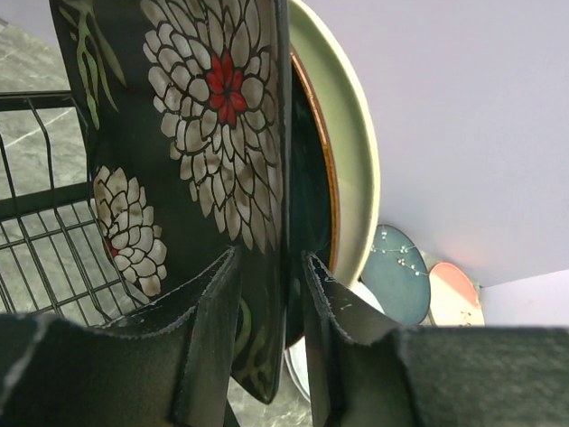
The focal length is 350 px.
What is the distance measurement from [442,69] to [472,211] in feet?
1.118

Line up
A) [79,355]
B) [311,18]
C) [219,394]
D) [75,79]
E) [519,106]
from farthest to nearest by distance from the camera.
[519,106] > [75,79] > [311,18] > [219,394] > [79,355]

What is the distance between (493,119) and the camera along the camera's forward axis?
1.664 feet

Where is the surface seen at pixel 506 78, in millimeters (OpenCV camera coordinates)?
(287, -174, 454)

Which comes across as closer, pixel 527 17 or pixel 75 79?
pixel 75 79

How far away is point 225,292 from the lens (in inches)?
4.47

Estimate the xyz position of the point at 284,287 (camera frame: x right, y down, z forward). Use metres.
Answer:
(0.000, 0.031, 0.147)

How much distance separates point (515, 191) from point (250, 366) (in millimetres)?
632

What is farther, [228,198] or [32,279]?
[32,279]

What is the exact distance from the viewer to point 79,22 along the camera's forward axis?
196mm

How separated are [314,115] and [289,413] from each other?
50.1cm

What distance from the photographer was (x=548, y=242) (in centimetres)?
73.6

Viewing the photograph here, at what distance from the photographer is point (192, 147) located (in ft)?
0.587

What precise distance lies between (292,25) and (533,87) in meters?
0.449

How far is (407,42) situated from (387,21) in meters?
0.039

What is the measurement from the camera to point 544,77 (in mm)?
443

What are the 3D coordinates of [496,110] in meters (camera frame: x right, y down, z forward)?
(0.299, -0.145, 0.494)

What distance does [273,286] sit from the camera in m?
0.150

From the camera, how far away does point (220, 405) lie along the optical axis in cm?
11.3

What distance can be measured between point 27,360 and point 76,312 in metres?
0.420

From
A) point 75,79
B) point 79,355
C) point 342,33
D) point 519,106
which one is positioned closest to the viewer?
point 79,355

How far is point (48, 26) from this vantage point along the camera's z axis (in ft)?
1.609

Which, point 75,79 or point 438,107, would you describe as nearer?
point 75,79
